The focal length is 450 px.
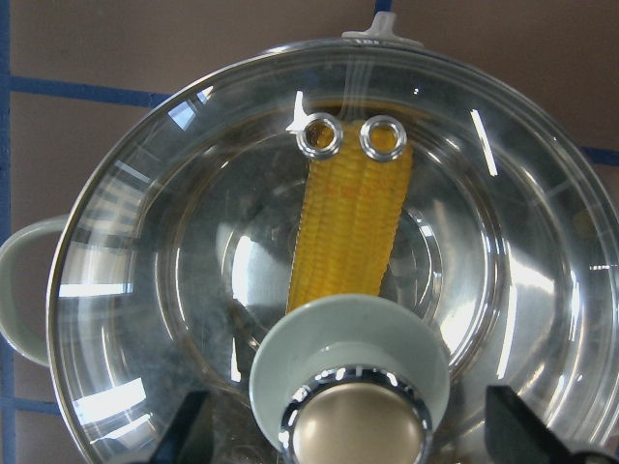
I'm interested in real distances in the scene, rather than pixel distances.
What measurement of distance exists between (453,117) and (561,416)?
146 millimetres

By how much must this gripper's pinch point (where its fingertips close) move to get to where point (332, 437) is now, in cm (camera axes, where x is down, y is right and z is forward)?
(0.0, -0.6, -3.1)

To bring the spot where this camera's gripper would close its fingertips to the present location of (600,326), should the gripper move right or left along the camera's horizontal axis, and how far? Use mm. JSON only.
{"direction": "right", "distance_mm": 113}

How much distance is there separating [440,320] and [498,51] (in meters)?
0.177

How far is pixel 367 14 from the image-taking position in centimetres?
28.4

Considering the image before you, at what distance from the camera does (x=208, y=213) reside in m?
0.243

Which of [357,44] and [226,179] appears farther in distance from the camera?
[226,179]

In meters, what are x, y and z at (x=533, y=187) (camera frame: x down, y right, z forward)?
(-0.018, 0.095, 0.194)

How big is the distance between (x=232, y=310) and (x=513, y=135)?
0.186 m

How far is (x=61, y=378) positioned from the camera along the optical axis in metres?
0.186

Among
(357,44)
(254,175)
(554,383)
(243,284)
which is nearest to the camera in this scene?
(357,44)

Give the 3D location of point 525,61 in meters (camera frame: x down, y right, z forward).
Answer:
(-0.109, 0.137, 0.291)

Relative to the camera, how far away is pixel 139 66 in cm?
29.0

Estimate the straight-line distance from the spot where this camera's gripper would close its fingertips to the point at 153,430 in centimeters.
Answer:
10.4

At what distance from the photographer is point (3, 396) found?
0.342 m

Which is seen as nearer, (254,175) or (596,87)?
(254,175)

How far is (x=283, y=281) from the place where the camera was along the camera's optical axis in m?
0.282

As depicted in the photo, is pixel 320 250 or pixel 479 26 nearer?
pixel 320 250

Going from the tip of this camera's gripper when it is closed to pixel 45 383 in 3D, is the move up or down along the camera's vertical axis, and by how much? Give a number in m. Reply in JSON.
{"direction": "down", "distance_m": 0.058}

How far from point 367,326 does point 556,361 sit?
120 millimetres

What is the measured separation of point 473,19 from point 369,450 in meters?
0.266

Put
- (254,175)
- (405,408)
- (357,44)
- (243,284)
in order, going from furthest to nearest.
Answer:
(243,284) → (254,175) → (357,44) → (405,408)

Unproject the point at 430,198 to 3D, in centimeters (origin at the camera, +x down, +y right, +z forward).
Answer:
(-1.7, 6.6, 25.6)

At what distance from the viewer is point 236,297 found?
0.279 metres

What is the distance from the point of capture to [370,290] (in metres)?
0.231

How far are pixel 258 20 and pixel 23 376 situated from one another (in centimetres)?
31.2

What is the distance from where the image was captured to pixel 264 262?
28.0 centimetres
